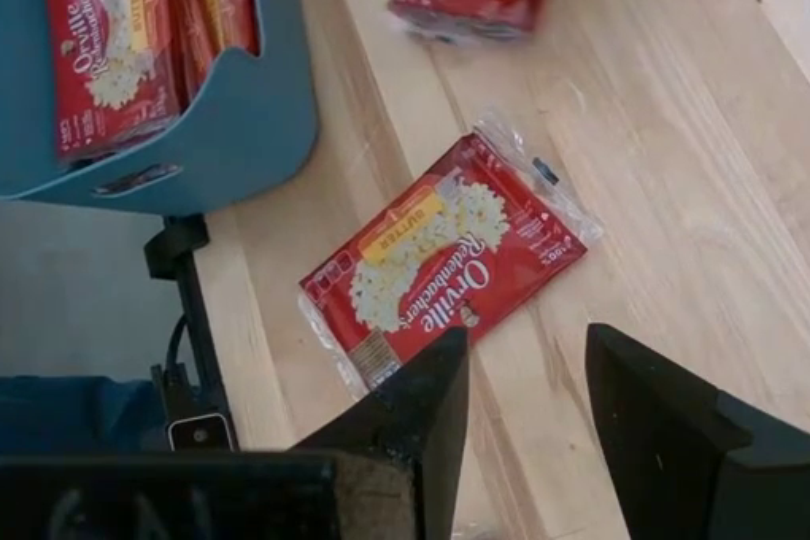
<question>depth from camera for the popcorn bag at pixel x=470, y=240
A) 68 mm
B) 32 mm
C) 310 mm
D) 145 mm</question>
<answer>C) 310 mm</answer>
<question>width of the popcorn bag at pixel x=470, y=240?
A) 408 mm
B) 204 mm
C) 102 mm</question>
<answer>C) 102 mm</answer>
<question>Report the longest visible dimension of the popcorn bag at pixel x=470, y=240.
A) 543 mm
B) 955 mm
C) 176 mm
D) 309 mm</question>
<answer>C) 176 mm</answer>
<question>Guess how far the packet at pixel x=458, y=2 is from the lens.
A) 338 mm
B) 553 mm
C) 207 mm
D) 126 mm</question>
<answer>A) 338 mm</answer>
